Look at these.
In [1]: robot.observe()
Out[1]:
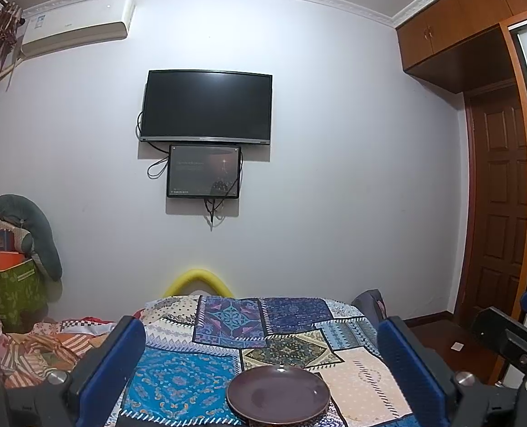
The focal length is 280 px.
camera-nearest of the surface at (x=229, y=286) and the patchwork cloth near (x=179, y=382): The patchwork cloth near (x=179, y=382)
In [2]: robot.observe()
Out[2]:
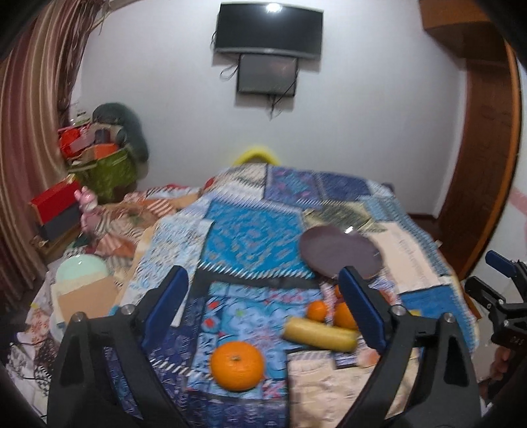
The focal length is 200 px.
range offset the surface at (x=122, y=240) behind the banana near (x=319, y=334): 0.3 m
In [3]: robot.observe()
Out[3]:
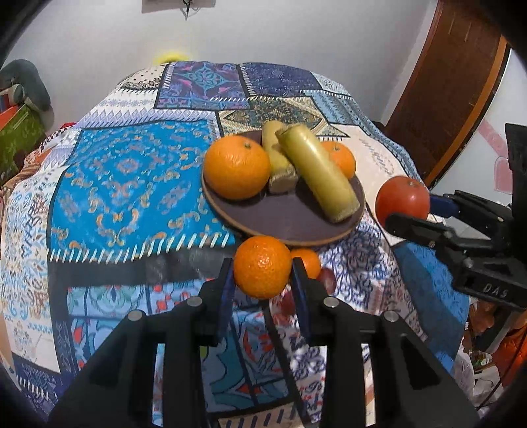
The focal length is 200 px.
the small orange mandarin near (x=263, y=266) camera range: 0.1 m
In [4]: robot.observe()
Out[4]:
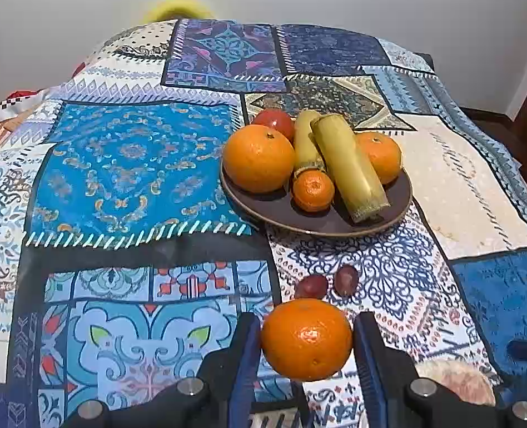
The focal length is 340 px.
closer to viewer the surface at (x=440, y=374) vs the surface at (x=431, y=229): The surface at (x=440, y=374)
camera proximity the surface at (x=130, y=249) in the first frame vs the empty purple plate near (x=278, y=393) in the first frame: The empty purple plate near (x=278, y=393) in the first frame
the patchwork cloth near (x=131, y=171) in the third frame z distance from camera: 0.2 m
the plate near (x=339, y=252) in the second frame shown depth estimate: 0.4 m
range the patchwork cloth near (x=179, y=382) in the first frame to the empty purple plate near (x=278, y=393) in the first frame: 0.2 m
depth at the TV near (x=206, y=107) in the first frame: 1.5 m
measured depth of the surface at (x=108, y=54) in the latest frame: 0.5 m
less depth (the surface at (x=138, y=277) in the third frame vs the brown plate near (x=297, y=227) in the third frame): The surface at (x=138, y=277) in the third frame
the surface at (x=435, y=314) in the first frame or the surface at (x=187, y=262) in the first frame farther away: The surface at (x=435, y=314) in the first frame
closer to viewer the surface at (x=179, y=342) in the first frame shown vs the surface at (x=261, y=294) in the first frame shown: The surface at (x=179, y=342) in the first frame shown
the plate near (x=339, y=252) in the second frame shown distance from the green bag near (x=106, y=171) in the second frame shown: 1.4 m
